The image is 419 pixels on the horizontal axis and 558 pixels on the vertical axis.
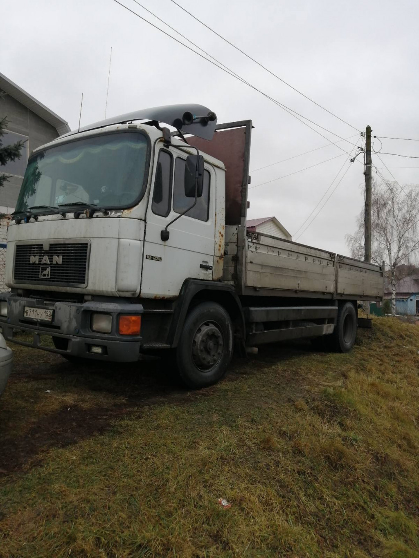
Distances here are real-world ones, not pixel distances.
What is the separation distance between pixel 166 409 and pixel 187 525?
1510 millimetres

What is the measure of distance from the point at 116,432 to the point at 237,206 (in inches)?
122

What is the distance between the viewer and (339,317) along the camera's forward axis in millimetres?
7758

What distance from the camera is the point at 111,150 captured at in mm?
3881

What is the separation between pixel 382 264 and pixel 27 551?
9792 mm

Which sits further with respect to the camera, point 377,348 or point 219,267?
point 377,348

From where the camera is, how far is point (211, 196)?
15.1 ft

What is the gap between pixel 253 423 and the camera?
3398 millimetres

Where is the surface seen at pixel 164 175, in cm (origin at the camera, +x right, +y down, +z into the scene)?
(-45, -104, 393)

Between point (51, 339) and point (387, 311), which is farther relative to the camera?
point (387, 311)

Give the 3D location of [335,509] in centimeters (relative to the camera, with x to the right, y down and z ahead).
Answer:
(81, 148, 253)

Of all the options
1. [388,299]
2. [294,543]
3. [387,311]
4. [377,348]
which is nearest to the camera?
[294,543]

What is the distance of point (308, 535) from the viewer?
7.30 feet

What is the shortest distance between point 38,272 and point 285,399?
9.49ft

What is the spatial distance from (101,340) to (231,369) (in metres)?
2.57

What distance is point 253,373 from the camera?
523cm

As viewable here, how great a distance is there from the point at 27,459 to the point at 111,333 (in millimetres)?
1118

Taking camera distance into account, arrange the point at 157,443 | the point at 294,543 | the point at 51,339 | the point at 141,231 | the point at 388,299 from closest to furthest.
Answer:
the point at 294,543 → the point at 157,443 → the point at 141,231 → the point at 51,339 → the point at 388,299

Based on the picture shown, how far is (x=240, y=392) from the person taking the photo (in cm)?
429

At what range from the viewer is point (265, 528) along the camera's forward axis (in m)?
2.15

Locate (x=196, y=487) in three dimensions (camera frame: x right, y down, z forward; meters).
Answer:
(-0.08, 1.24, 2.34)

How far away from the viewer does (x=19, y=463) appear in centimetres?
248
